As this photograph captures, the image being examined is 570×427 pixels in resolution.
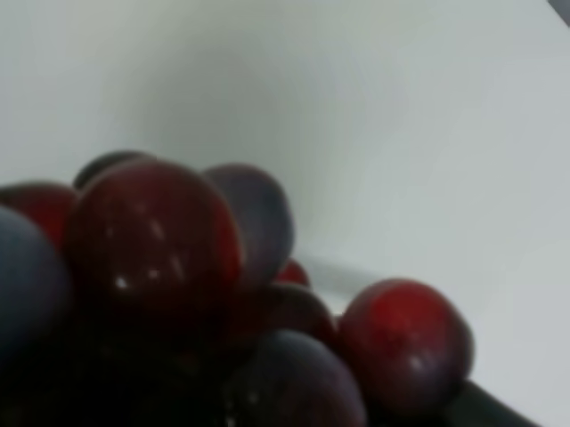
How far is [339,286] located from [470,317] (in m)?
0.096

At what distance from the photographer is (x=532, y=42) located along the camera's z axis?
1.438 ft

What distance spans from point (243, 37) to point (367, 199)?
15.1cm

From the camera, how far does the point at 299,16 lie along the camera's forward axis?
16.36 inches

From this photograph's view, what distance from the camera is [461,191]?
408 mm

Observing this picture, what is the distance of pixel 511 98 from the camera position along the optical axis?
428 mm

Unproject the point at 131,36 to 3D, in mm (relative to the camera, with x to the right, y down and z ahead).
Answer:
(-114, -134, 394)

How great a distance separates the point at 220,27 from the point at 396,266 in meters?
0.218

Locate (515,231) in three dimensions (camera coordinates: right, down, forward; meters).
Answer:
(0.166, 0.005, 0.407)

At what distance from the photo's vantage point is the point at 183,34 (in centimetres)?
40.0

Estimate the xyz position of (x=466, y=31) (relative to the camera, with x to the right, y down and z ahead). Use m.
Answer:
(0.137, -0.150, 0.429)

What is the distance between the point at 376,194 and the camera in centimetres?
39.8

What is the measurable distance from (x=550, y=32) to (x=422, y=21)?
10.8 centimetres

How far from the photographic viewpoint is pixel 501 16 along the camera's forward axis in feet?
1.436

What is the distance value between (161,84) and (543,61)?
0.977 ft

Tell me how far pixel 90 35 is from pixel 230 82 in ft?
0.335

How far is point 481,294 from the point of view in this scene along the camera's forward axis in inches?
15.56

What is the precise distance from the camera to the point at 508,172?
0.416m
